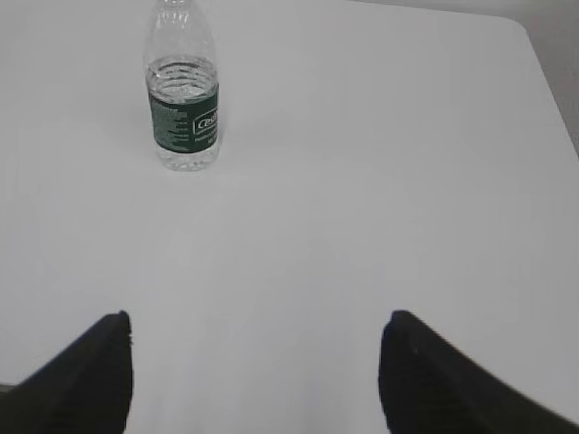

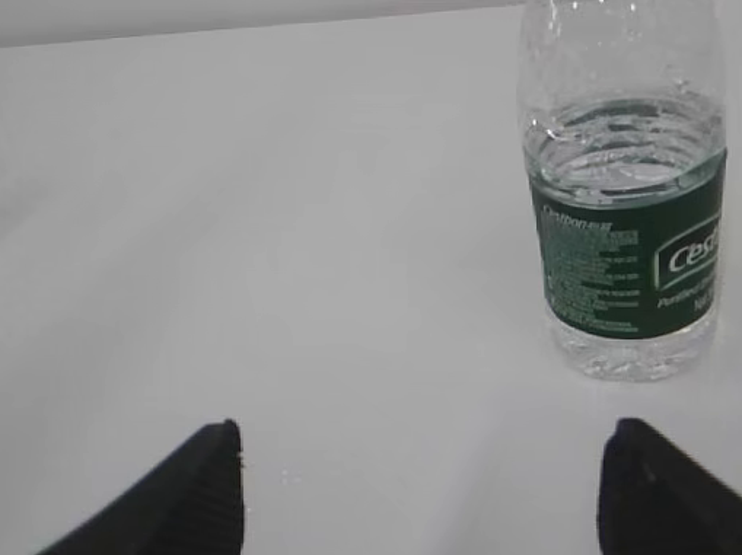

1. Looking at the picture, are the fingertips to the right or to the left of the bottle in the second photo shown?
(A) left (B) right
A
